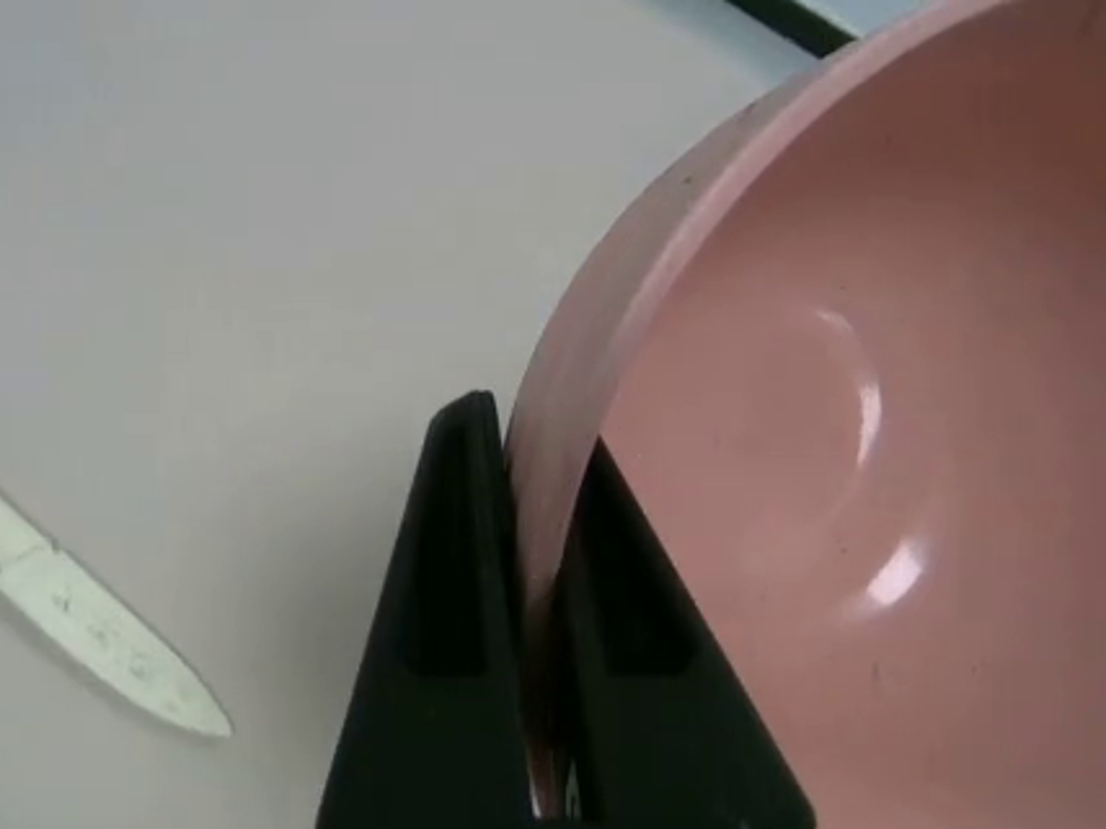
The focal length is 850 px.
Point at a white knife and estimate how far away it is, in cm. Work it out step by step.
Position in the image: (42, 574)
Edges: (13, 606), (66, 550)
Size in the image = sqrt((66 - 13)**2 + (606 - 550)**2) = 77 px
True size ~ 2.9 cm
Depth = focal length * true size / size in the image = 850 * 2.9 / 77 = 32.0 cm
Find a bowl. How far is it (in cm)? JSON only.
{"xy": [921, 491], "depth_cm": 15.6}
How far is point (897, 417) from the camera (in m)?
0.152
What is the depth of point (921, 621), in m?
0.157
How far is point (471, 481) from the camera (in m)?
0.097
